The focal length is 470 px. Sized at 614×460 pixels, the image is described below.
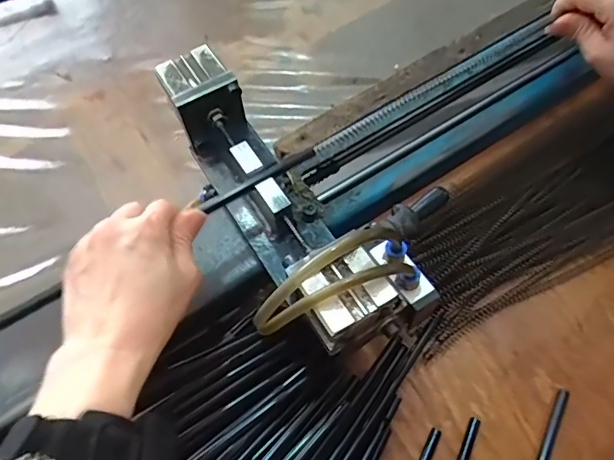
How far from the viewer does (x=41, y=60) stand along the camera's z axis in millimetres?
625

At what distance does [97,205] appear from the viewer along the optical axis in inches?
20.40

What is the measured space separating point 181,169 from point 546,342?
1.369 feet

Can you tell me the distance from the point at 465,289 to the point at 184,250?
0.880ft

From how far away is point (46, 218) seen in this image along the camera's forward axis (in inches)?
20.40

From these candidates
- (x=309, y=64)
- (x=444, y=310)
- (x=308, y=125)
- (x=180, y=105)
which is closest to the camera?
(x=180, y=105)

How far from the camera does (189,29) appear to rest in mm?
635

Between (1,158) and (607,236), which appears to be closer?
(607,236)

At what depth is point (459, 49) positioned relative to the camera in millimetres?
592

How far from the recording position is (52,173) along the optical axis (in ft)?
1.765

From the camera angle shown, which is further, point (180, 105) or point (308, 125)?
point (308, 125)

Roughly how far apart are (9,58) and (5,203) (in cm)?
23.4

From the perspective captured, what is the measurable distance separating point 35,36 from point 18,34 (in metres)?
0.030

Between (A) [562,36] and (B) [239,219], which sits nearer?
(B) [239,219]

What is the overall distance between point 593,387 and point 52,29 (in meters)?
0.785

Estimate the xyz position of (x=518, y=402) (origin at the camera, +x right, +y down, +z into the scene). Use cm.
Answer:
(18.7, 15.2, 41.3)

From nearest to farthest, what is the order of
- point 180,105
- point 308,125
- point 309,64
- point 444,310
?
point 180,105
point 444,310
point 308,125
point 309,64

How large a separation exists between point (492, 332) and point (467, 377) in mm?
50

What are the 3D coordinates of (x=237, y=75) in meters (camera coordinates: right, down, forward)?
(-0.091, -0.204, 0.617)

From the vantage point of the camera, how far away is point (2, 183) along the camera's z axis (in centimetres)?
53.9

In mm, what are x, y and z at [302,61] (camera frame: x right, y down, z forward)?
(-6, -220, 610)

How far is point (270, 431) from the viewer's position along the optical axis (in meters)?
0.386

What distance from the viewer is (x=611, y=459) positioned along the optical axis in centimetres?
38.3
